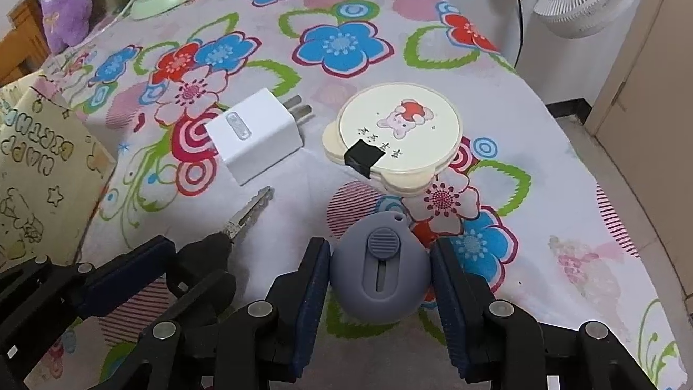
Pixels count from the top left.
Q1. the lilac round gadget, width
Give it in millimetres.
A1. 37 millimetres

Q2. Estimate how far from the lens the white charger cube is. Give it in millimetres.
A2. 163 millimetres

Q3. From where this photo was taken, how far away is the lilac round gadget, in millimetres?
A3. 113 millimetres

